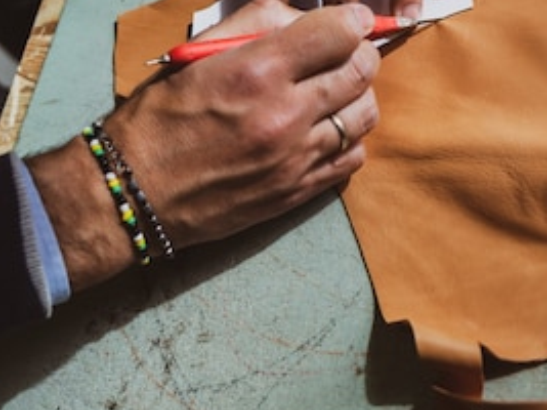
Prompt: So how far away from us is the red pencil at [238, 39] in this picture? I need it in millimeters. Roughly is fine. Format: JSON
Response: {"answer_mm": 650}

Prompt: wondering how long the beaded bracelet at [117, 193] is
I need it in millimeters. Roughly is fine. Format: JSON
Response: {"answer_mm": 70}

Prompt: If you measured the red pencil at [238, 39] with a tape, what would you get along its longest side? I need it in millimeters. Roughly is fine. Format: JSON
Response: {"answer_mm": 126}

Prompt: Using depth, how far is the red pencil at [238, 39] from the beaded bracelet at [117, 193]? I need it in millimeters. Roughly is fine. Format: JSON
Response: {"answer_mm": 91}

